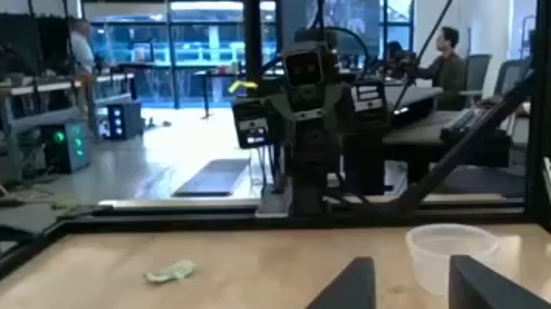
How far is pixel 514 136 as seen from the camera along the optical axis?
3.383 ft

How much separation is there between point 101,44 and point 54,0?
0.572 m

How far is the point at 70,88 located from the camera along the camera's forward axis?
5.285m

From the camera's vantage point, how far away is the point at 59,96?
17.157 feet

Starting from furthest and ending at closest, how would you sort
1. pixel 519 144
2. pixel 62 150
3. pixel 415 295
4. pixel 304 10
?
pixel 62 150
pixel 304 10
pixel 519 144
pixel 415 295

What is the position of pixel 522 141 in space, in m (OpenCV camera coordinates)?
(0.537, -0.031, 1.023)

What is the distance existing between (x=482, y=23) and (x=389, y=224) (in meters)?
4.732

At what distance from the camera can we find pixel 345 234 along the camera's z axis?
742 millimetres

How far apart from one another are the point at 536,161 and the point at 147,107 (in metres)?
5.402

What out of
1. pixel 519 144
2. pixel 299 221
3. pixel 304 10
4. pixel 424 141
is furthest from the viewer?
pixel 304 10

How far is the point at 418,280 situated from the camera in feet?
1.866

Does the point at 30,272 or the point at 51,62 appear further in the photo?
the point at 51,62

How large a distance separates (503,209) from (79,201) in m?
3.635

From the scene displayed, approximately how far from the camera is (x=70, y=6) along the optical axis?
18.789 ft

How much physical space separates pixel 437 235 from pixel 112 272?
409 millimetres

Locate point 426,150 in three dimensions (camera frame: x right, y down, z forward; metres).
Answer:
(0.358, -0.010, 1.151)

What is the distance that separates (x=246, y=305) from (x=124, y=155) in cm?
512.8

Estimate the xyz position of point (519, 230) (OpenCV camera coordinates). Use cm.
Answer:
(37.0, 11.6, 70.9)

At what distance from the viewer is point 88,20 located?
5.678m

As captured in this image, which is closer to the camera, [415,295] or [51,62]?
[415,295]

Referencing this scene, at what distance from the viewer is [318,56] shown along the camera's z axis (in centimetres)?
60.2

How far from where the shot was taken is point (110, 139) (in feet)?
19.348
